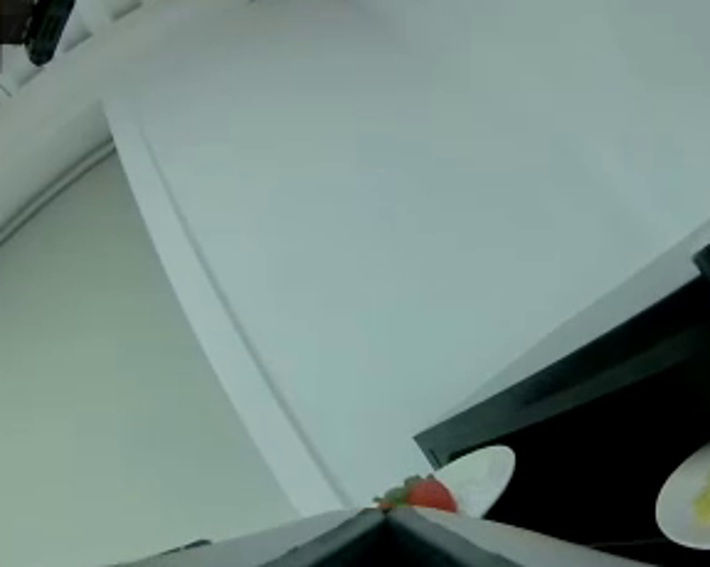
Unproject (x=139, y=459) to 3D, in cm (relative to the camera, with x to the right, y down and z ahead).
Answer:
(-64.1, 49.3, 94.8)

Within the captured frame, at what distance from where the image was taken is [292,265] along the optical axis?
37.19 inches

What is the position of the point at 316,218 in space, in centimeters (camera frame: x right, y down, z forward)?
(-10.1, -17.2, 98.5)

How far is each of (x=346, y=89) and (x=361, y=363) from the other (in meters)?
0.860

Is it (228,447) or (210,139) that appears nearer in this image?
(228,447)

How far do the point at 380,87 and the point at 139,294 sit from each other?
3.291 ft

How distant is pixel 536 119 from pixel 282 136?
727 millimetres

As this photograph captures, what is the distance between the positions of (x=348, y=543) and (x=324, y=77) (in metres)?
1.333

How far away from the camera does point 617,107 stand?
68.3 centimetres

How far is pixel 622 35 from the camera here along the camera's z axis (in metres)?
0.584

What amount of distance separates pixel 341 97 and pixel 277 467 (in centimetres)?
106.6

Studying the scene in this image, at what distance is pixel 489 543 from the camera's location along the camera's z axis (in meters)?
0.071

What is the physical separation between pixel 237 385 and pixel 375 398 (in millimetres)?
326

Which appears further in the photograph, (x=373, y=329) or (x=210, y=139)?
(x=210, y=139)

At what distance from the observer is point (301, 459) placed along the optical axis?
0.769 m

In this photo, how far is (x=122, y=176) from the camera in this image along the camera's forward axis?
51.96 inches

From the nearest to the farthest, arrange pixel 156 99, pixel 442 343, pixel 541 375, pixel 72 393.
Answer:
pixel 541 375, pixel 442 343, pixel 72 393, pixel 156 99

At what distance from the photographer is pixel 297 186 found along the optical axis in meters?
1.029

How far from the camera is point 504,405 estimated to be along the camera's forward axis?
0.270 m

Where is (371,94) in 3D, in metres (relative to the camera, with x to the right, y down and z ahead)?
(0.041, -0.594, 1.125)

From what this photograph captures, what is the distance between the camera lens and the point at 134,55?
1350mm

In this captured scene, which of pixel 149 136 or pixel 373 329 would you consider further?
pixel 149 136

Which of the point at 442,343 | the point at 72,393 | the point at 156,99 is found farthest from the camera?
the point at 156,99
